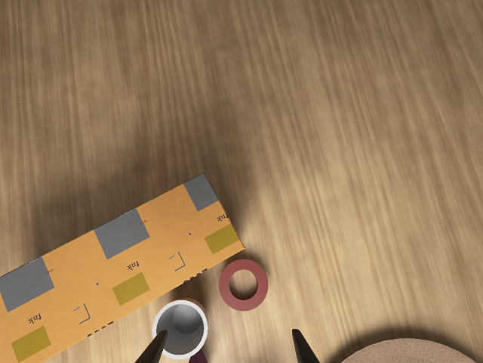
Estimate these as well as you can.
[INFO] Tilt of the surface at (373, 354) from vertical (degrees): 58°
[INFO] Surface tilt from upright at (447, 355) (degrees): 50°
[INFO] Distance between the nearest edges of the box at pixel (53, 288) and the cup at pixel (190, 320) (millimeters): 10 mm
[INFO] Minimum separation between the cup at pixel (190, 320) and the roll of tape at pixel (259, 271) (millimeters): 21 mm
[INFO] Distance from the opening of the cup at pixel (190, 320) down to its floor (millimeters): 59 mm
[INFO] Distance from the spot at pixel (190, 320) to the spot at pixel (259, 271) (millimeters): 93 mm
